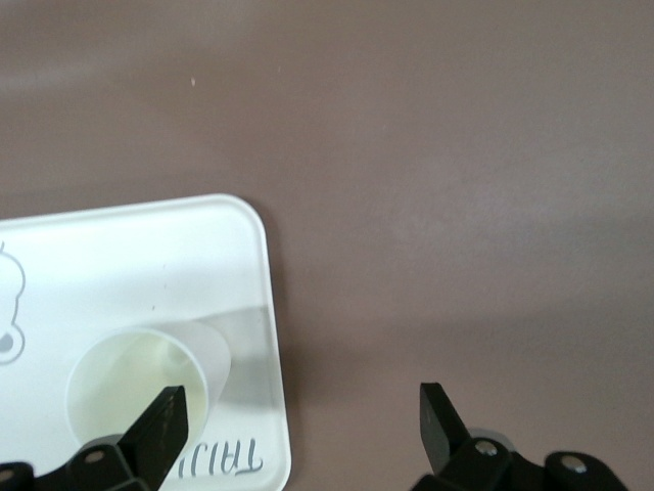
1. Does the end effector need a leftward or rightward shift to align with the cup?
left
